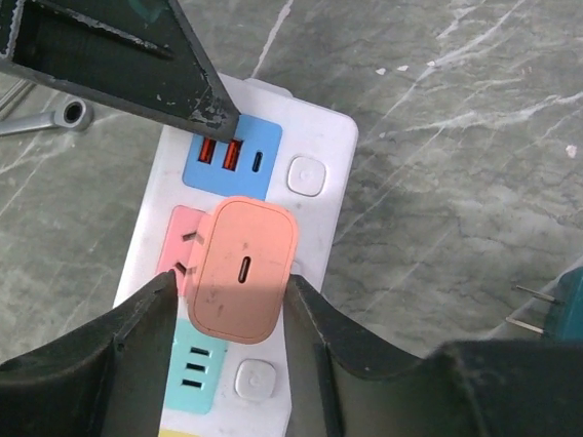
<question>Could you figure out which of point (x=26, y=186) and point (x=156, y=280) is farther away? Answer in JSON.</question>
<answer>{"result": "point (x=26, y=186)"}</answer>
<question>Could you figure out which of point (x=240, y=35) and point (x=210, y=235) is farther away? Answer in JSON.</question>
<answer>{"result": "point (x=240, y=35)"}</answer>
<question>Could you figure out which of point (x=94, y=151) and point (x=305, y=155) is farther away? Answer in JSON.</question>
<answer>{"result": "point (x=94, y=151)"}</answer>
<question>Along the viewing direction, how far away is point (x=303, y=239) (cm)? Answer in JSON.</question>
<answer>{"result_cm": 18.0}</answer>
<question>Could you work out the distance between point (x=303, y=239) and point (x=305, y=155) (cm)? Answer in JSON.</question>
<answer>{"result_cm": 3.4}</answer>
